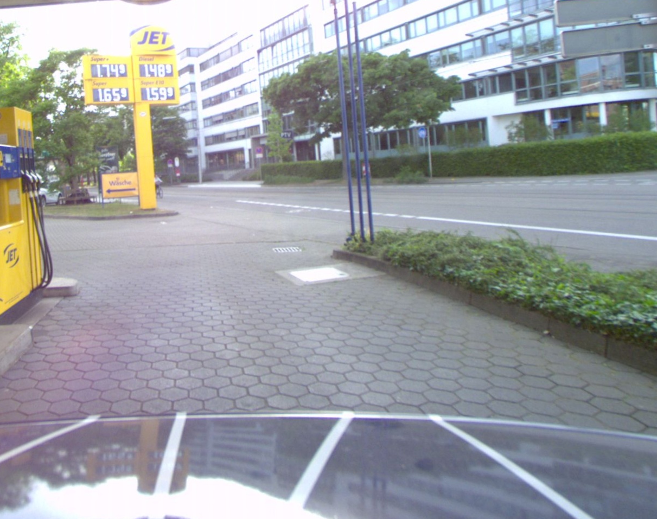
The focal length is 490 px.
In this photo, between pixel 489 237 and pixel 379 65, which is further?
pixel 379 65

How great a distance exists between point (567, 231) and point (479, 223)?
84.7 inches

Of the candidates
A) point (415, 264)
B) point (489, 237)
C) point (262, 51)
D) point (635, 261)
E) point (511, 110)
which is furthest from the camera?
point (262, 51)

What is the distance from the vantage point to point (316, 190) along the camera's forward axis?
104 ft

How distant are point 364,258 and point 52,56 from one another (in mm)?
21865

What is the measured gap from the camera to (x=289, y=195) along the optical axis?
28299mm

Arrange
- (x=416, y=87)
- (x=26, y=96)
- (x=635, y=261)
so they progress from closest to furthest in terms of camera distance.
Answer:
1. (x=635, y=261)
2. (x=26, y=96)
3. (x=416, y=87)

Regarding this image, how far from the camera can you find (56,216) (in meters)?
18.7

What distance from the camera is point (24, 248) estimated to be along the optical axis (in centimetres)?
504

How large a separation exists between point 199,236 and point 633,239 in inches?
362

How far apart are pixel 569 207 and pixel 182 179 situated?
59.5 m

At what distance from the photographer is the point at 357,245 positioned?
28.7ft

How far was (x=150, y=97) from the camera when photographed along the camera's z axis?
61.9 feet

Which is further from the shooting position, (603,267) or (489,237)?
(489,237)

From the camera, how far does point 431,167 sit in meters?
35.7

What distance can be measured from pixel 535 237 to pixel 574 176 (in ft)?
62.7

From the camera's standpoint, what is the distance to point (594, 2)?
7.04m

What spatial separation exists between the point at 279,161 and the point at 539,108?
22.4 m

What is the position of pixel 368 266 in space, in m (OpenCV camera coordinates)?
(0.50, 0.08, 8.09)

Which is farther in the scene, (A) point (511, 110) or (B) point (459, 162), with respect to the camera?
(A) point (511, 110)

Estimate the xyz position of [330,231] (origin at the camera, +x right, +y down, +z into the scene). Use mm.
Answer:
(-44, -771, 14162)

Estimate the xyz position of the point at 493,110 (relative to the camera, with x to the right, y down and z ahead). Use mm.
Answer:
(11823, -11267, 40713)

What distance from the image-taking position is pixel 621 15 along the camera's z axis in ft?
23.4
